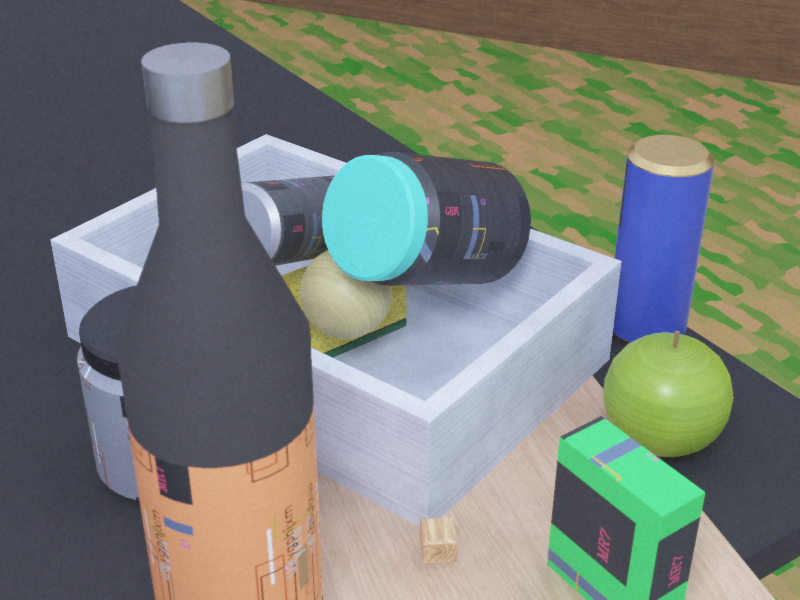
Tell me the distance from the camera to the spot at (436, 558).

61.1cm

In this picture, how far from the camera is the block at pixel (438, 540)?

60.6cm

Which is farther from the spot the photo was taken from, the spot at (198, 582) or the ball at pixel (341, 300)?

the ball at pixel (341, 300)

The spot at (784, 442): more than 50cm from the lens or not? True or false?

true

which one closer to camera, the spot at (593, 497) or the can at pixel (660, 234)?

the spot at (593, 497)

